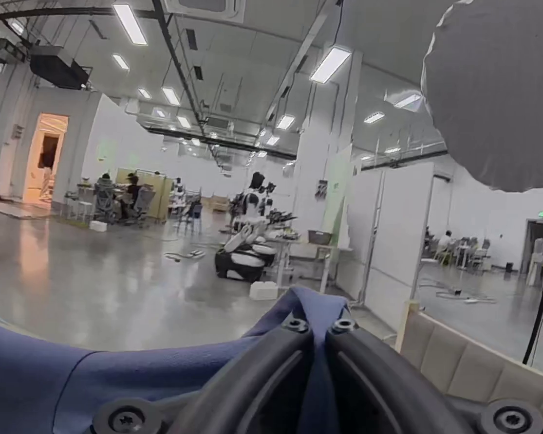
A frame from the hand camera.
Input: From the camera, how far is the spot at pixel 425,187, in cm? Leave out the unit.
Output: 235.3
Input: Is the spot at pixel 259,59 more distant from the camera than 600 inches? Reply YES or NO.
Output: NO
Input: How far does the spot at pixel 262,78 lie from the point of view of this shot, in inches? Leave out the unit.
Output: 327.5
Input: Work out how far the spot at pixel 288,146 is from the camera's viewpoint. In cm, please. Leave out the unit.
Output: 856.6
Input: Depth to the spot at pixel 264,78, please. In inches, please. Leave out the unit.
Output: 325.1
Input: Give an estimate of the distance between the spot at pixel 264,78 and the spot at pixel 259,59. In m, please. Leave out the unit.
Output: 1.116
